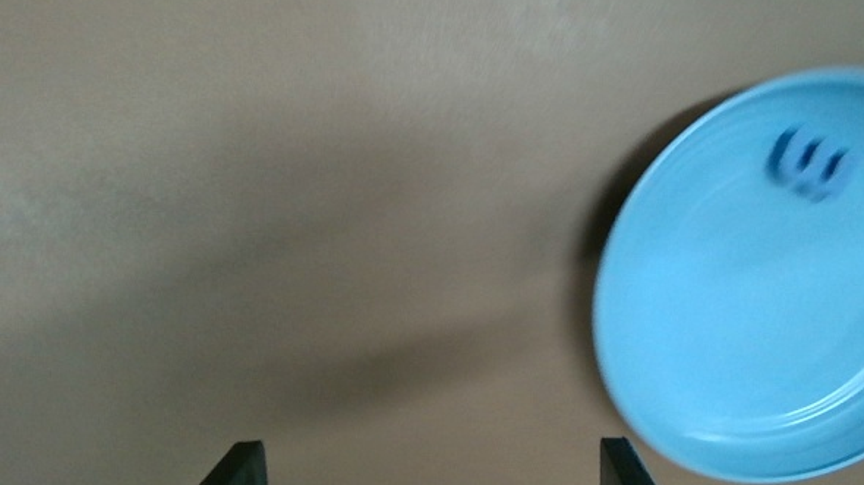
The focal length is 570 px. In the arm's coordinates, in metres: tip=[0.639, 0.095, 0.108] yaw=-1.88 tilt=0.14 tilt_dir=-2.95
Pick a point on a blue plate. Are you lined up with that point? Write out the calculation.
Blue plate: pixel (775, 283)
Spot straight below the gripper: (431, 313)
Offset right in the image ≈ 0.170 m
Offset up in the image ≈ 0.008 m
Image right, in the arm's axes = (cos(yaw), sin(yaw)) = (cos(-1.88), sin(-1.88)) = (-0.304, -0.953)
Image up, in the arm's axes = (-sin(yaw), cos(yaw)) = (0.953, -0.304)
Move = offset right × image right + offset up × image up = 0.170 × (-0.304, -0.953) + 0.008 × (0.953, -0.304) = (-0.044, -0.164) m
Target = tip + move = (0.639, 0.095) + (-0.044, -0.164) = (0.595, -0.069) m
Length of the move = √((-0.044)² + (-0.164)²) = 0.170 m
Lined up (within 0.02 m)? 0.170 ≥ 0.02, so no
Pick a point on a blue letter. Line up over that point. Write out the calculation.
Blue letter: pixel (809, 158)
Spot straight below the gripper: (431, 313)
Offset right in the image ≈ 0.176 m
Offset up in the image ≈ 0.070 m
Image right, in the arm's axes = (cos(yaw), sin(yaw)) = (cos(-1.88), sin(-1.88)) = (-0.304, -0.953)
Image up, in the arm's axes = (-sin(yaw), cos(yaw)) = (0.953, -0.304)
Move = offset right × image right + offset up × image up = 0.176 × (-0.304, -0.953) + 0.070 × (0.953, -0.304) = (0.013, -0.189) m
Target = tip + move = (0.639, 0.095) + (0.013, -0.189) = (0.652, -0.094) m
Length of the move = √(0.013² + (-0.189)²) = 0.189 m
Lined up to begin with (within 0.02 m)? 0.189 ≥ 0.02, so no
